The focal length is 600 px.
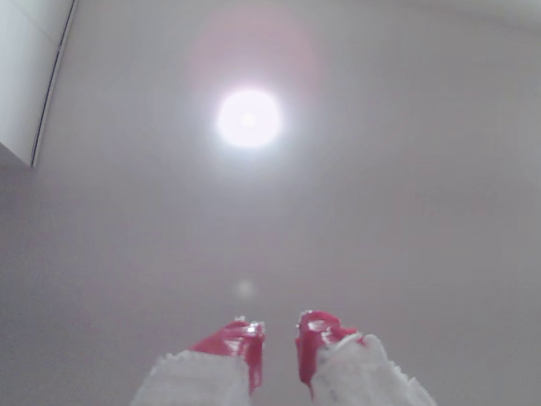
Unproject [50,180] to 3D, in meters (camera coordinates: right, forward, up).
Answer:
(-0.354, 0.912, 0.037)

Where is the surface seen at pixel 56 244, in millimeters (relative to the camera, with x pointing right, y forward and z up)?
(-336, 893, -65)

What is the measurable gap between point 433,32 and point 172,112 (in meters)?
0.472

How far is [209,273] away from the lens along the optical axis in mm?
889

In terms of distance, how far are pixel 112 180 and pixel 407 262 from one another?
47.5cm

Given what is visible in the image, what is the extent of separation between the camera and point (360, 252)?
900mm

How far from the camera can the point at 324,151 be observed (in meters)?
0.930

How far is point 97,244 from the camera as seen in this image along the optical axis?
2.935 feet

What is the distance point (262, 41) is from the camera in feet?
3.161

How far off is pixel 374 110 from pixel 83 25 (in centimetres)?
51.9

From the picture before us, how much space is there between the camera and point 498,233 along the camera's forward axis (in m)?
0.913

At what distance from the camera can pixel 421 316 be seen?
883 mm

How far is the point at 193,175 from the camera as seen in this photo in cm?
91.8

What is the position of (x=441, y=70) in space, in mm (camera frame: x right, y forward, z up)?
(295, 965, 228)

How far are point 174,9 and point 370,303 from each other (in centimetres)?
58.4

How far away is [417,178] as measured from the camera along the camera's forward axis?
926 millimetres

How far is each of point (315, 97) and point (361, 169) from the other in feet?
0.452

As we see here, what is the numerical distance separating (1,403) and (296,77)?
72.4cm
